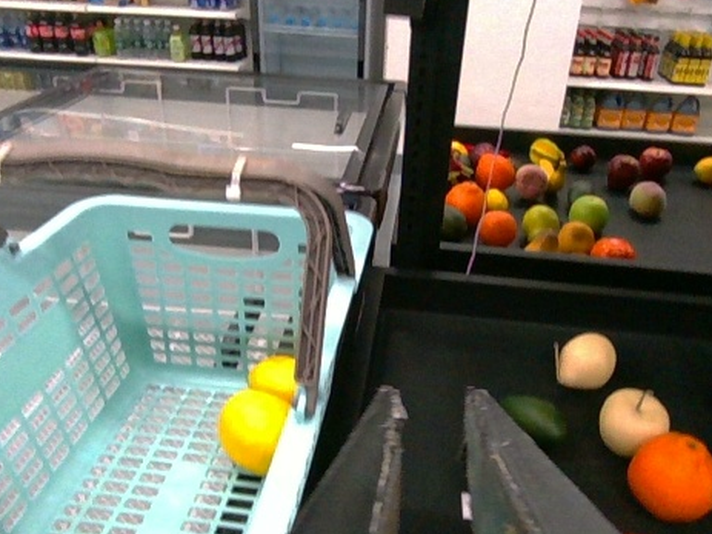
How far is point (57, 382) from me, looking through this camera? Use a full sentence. In this image, the depth of point (57, 382) is roughly 520 mm.
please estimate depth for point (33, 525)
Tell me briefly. The distance from the camera to point (33, 525) is 473 mm.
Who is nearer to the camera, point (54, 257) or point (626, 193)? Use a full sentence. In this photo, of point (54, 257) and point (626, 193), the one closer to the camera is point (54, 257).
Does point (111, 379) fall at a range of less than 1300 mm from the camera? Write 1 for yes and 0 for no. 1
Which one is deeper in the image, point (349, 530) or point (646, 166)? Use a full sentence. In this photo, of point (646, 166) and point (349, 530), the more distant one is point (646, 166).
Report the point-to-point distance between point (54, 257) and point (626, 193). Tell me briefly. The distance of point (54, 257) from point (626, 193) is about 1380 mm.
